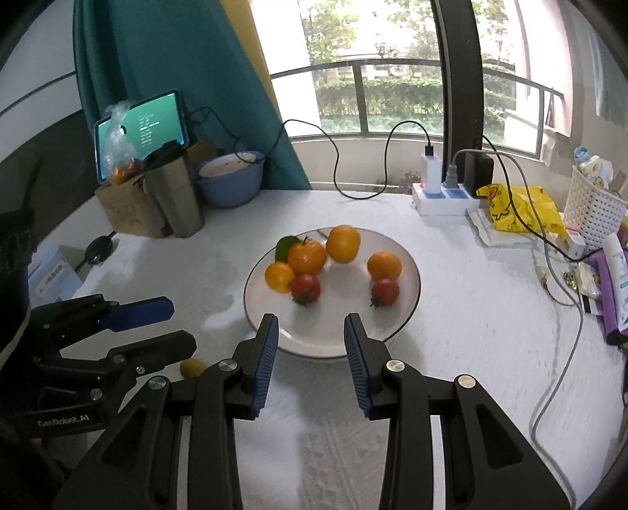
Operator: Estimate the camera's range to point (x=262, y=147). (Unit: millimetres) Leave out the unit.
Robot: 434
Operator: Tell me the distance from the camera to point (x=234, y=185). (Unit: millimetres) Leave out the unit.
Robot: 417
Operator: Depth reading at point (x=489, y=318) in millimetres? Leave out the unit.
Robot: 188
